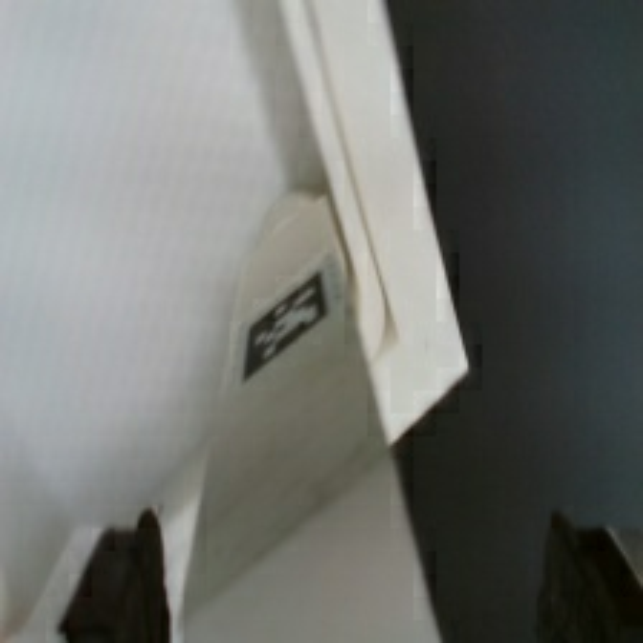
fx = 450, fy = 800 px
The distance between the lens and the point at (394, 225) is 15.7 centimetres.
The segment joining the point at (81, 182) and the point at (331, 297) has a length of 11.8 centimetres.
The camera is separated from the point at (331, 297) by 10.2 centimetres.
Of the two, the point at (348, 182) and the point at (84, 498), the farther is the point at (84, 498).
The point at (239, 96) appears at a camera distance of 17.0 centimetres.
